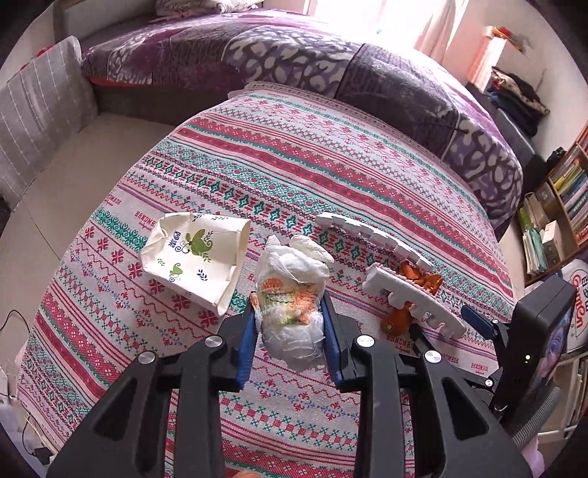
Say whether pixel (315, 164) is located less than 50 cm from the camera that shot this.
yes
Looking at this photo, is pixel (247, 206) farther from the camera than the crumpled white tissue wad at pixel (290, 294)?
yes
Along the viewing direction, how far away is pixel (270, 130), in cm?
28 cm.
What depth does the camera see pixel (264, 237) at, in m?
I'd say 0.21 m.
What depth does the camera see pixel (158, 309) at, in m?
Its depth is about 0.17 m.
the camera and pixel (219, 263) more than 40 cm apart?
no
